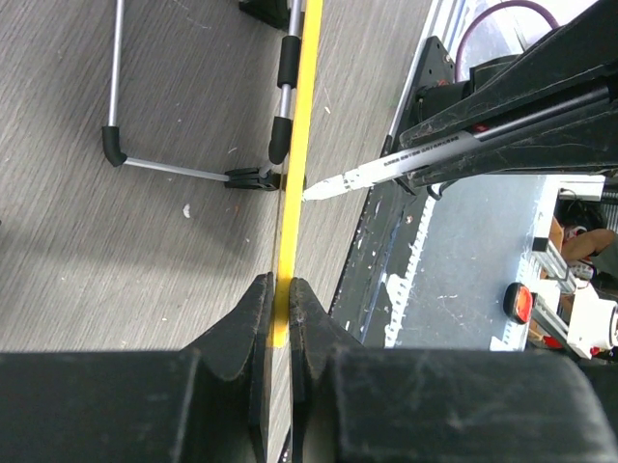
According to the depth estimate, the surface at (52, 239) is 10 inches from the camera.
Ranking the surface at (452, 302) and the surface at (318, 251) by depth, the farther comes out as the surface at (452, 302).
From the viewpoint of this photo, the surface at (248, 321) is 4 inches away.
